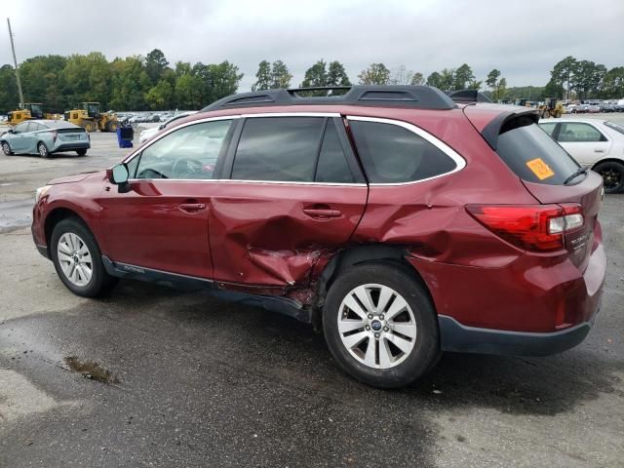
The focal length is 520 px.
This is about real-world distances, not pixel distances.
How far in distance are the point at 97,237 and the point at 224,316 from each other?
51.8 inches

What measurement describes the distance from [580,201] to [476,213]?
0.64 metres

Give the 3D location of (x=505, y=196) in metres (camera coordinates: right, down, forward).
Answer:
(1.02, -0.20, 2.77)

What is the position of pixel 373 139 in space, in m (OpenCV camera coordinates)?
(0.39, -0.59, 3.27)

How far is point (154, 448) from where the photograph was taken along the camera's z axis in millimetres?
2697

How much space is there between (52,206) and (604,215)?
8.08 metres

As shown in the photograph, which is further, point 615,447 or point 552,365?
point 552,365

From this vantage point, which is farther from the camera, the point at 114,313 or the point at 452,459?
the point at 114,313

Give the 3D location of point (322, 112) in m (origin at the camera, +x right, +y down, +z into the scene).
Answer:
(0.07, -0.81, 3.49)

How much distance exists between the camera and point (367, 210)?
10.2ft

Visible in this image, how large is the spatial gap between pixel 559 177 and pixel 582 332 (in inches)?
35.1

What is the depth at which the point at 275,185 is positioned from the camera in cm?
351

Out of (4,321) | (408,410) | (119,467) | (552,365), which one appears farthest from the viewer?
(4,321)

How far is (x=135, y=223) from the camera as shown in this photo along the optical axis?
425 centimetres

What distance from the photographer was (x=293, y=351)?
12.5 ft

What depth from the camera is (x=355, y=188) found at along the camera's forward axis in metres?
3.19

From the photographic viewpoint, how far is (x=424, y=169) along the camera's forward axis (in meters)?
3.03

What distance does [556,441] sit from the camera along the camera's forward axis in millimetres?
2715

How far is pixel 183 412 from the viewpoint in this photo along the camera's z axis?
302 centimetres

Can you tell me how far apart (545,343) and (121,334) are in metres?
3.05

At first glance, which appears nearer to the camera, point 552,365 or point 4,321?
point 552,365

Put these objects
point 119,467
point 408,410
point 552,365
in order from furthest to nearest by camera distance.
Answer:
point 552,365 → point 408,410 → point 119,467

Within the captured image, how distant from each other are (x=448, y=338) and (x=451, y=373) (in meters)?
0.64
